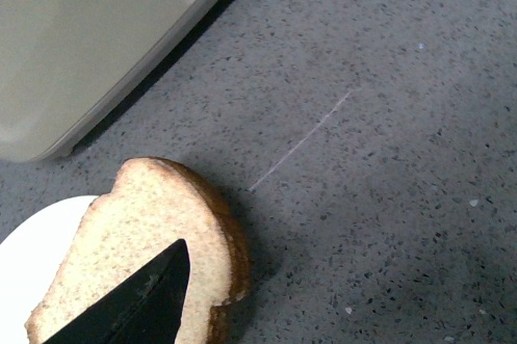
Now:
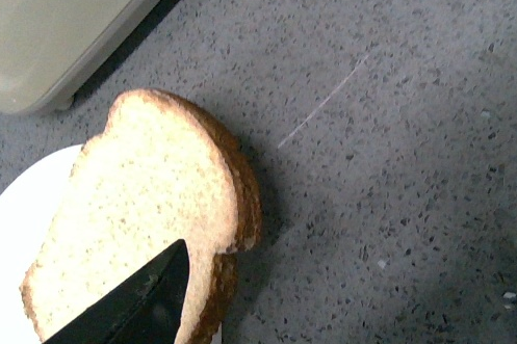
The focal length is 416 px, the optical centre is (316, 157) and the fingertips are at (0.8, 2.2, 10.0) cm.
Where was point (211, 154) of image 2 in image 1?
[208, 220]
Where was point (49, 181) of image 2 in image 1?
[54, 226]
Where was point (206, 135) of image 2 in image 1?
[204, 204]
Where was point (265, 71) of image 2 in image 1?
[252, 135]
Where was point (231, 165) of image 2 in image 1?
[225, 231]
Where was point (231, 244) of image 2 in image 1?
[225, 299]
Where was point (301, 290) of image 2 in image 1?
[281, 330]
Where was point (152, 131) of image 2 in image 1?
[155, 195]
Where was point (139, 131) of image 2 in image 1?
[144, 194]
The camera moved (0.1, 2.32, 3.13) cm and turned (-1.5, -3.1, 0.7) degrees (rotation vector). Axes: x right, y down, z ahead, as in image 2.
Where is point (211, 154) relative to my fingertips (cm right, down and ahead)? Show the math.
Match in image 1: (208, 220)
Lens distortion: small
Corrected for the turn = (208, 220) rotated by (1.5, 3.1, -0.7) degrees = (233, 209)
Disparity in y = 209 - 154 = 55 px
Pixels from centre = 209 - 157 = 52 px
Depth = (focal length · move down - pixels from centre · move ahead) / disparity = (416 · 2.32 - 52 · 3.13) / 55 = (965.12 - 162.76) / 55 = 802.36 / 55 = 14.6 cm
Right of the camera = (x - centre x) · depth / focal length = (211 - 316) · 14.6 / 416 = -3.7 cm
Down from the camera = (y - centre y) · depth / focal length = (154 - 157) · 14.6 / 416 = -0.1 cm
Offset = (right, down, depth) - fingertips = (-3.7, -0.1, 14.6) - (0.8, 2.2, 10.0) = (-4.5, -2.3, 4.6) cm
Is that point where the fingertips would close? no
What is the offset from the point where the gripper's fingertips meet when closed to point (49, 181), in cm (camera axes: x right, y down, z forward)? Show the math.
Match in image 1: (54, 226)
Lens distortion: small
Corrected for the turn = (54, 226) rotated by (1.5, 3.1, -0.7) degrees = (86, 216)
Disparity in x = 86 - 49 = 37 px
Pixels from centre = 86 - 316 = -230 px
Depth = (focal length · move right - pixels from centre · move ahead) / disparity = (416 · 0.1 - (-230) · 3.13) / 37 = (41.6 - (-719.9)) / 37 = 761.5 / 37 = 20.6 cm
Right of the camera ≈ -13.4 cm
Down from the camera ≈ 1.2 cm
Offset = (right, down, depth) - fingertips = (-13.4, 1.2, 20.6) - (0.8, 2.2, 10.0) = (-14.2, -1.0, 10.6) cm
Is that point where the fingertips would close? no
